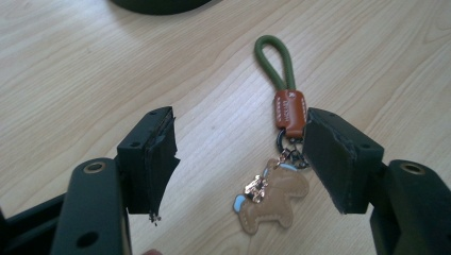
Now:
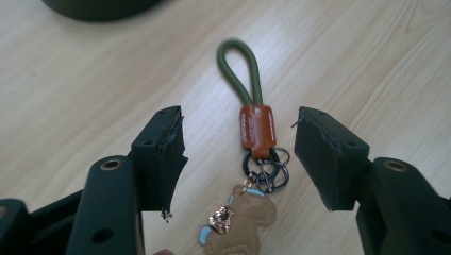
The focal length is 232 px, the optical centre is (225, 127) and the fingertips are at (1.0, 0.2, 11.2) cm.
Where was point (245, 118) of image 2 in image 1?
[279, 101]
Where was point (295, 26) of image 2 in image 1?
[323, 30]
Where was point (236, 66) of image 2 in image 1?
[271, 58]
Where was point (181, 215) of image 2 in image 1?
[216, 184]
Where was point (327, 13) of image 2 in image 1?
[352, 21]
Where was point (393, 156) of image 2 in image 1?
[412, 156]
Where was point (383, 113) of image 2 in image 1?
[405, 109]
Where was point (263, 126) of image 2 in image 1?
[297, 109]
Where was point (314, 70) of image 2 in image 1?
[341, 68]
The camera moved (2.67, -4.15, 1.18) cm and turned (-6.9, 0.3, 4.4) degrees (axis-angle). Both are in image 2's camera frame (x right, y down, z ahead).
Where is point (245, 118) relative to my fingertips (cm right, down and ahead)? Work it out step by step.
Match in image 1: (279, 101)
Lens distortion: small
With the camera's turn undone = (279, 101) rotated by (6.9, -0.3, -4.4) degrees = (276, 68)
Disparity in y = 68 - 118 = -50 px
Pixels from centre = 68 - 127 = -59 px
Depth = (focal length × move down - pixels from centre × move ahead) / disparity = (232 × (-4.15) - (-59) × 1.18) / (-50) = (-962.8 - (-69.62)) / (-50) = -893.18 / (-50) = 17.9 cm
Right of the camera = (x - centre x) × depth / focal length = (245 - 225) × 17.9 / 232 = 1.5 cm
Down from the camera = (y - centre y) × depth / focal length = (118 - 127) × 17.9 / 232 = -0.7 cm
Offset = (right, down, depth) - fingertips = (1.5, -0.7, 17.9) - (1.0, 0.2, 11.2) = (0.5, -0.9, 6.7) cm
Is that point where the fingertips would close? no
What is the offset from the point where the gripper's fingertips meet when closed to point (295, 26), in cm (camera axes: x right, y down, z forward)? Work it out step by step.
Match in image 1: (323, 30)
Lens distortion: small
With the camera's turn undone = (323, 30) rotated by (6.9, -0.3, -4.4) degrees = (318, -12)
Disparity in y = -12 - 26 = -38 px
Pixels from centre = -12 - 127 = -139 px
Depth = (focal length × move down - pixels from centre × move ahead) / disparity = (232 × (-4.15) - (-139) × 1.18) / (-38) = (-962.8 - (-164.02)) / (-38) = -798.78 / (-38) = 21.0 cm
Right of the camera ≈ 6.3 cm
Down from the camera ≈ -9.3 cm
Offset = (right, down, depth) - fingertips = (6.3, -9.3, 21.0) - (1.0, 0.2, 11.2) = (5.3, -9.5, 9.8) cm
Is that point where the fingertips would close? no
